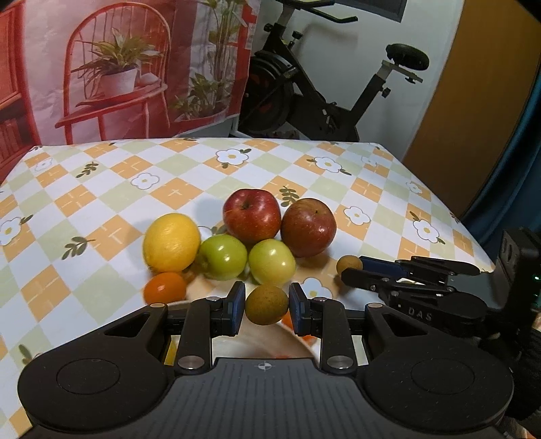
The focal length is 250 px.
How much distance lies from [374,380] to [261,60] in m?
1.42

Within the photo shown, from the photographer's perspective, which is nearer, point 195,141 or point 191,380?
point 191,380

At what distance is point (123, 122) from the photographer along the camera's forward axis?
741 mm

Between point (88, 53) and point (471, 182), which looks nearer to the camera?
point (88, 53)

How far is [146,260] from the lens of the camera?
213mm

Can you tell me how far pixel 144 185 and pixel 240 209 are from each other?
0.17m

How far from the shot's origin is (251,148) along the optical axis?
1.501 ft

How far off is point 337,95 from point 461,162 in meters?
0.87

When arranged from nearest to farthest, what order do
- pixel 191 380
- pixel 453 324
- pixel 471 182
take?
pixel 191 380 < pixel 453 324 < pixel 471 182

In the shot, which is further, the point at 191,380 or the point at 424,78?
the point at 424,78

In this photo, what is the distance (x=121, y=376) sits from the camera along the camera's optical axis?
0.160ft

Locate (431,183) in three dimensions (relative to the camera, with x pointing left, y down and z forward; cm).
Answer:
(-60.5, -16.4, 76.8)

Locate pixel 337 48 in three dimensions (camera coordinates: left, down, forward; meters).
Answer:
(-0.412, -1.023, 1.130)

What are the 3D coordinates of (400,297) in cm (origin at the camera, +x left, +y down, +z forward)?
(-10.8, 5.5, 17.5)

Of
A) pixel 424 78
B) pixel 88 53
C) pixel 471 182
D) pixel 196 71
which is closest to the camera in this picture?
pixel 88 53

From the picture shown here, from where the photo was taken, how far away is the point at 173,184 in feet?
1.13

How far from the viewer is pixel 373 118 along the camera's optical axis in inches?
49.55

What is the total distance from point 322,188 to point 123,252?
1.000ft

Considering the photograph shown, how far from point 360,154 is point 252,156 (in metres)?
0.26

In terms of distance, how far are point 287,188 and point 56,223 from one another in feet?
1.12

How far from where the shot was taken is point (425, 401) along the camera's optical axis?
0.04 metres

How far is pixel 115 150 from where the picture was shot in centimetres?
38.8

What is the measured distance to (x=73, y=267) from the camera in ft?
0.72
